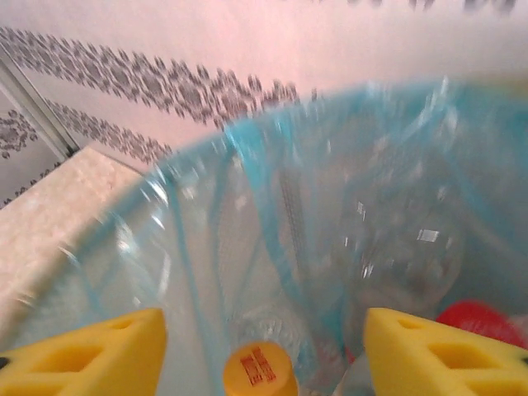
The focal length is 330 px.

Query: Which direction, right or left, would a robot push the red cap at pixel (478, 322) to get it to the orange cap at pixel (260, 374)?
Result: Left.
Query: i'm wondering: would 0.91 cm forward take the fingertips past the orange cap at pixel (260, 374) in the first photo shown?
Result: Nope.
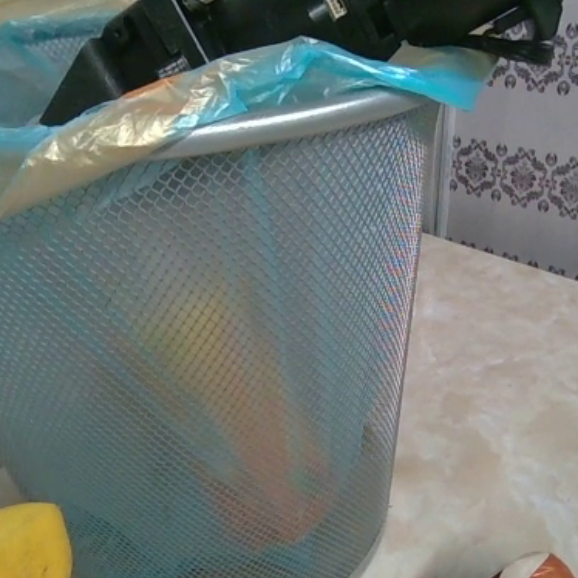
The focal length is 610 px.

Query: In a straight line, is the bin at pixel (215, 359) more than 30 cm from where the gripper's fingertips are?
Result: Nope.
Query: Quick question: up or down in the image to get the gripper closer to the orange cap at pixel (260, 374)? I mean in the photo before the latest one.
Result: Down.
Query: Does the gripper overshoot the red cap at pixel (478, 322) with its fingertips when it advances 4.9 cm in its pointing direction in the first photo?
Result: Yep.
